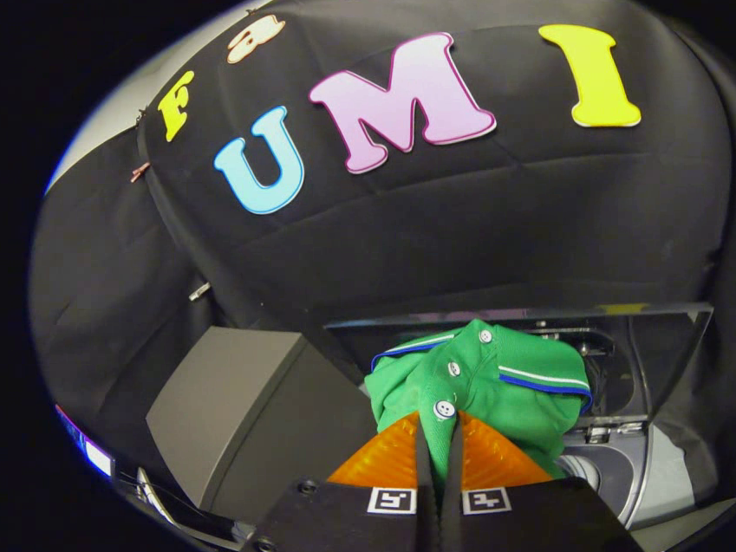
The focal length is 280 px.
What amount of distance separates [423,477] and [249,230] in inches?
43.14

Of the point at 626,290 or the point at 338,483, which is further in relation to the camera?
the point at 626,290

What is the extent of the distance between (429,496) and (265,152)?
3.059 feet

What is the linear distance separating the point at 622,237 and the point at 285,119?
95.1 cm

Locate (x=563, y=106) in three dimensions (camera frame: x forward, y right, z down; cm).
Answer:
(36.9, 34.7, -41.4)

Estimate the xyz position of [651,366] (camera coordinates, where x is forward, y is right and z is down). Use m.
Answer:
(0.130, 0.222, 0.082)

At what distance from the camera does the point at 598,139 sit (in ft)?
1.228

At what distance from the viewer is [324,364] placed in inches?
14.29

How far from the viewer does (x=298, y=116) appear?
0.643m

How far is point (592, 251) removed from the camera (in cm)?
53.0

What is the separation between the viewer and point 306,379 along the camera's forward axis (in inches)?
13.32

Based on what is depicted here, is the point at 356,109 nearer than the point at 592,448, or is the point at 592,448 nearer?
the point at 592,448

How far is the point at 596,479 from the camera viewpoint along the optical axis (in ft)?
0.548

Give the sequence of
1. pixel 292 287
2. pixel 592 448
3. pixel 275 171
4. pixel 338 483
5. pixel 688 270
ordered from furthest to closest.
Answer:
pixel 292 287
pixel 275 171
pixel 688 270
pixel 592 448
pixel 338 483

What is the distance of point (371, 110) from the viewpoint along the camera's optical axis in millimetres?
563

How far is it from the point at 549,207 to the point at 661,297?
48.2 cm

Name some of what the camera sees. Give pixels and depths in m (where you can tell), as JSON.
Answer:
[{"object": "green polo shirt", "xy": [482, 383]}, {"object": "raised lid", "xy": [663, 340]}, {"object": "washing machine", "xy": [628, 461], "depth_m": 0.136}]

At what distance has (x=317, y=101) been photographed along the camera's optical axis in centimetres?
59.5
